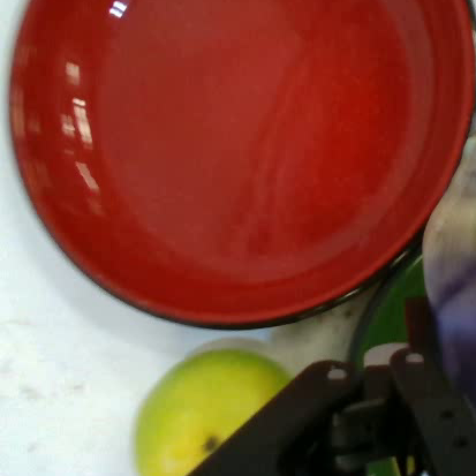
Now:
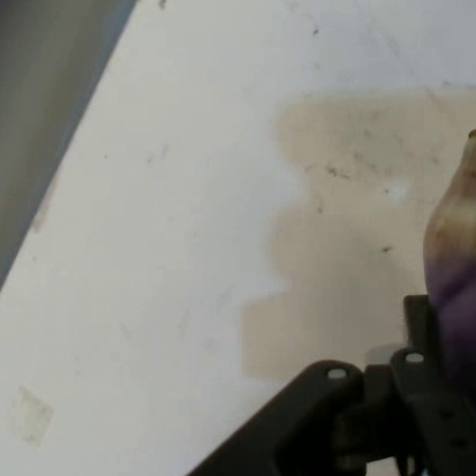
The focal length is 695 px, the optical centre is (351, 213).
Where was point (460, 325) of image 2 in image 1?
moved
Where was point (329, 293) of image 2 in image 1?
out of view
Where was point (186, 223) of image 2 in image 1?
out of view
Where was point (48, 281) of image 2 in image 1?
out of view
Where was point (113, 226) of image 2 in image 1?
out of view
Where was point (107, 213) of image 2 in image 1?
out of view
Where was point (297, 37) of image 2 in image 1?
out of view
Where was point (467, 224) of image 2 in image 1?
moved
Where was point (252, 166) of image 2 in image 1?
out of view
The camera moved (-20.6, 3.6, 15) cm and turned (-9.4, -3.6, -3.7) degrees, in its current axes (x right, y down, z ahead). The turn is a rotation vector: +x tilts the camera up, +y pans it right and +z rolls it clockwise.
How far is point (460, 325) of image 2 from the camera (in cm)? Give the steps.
In image 1: it moved, so can't triangulate
Estimated depth ~ 16.0 cm
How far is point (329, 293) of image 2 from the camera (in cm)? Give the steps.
In image 1: out of view, so can't triangulate
Estimated depth ~ 27.0 cm
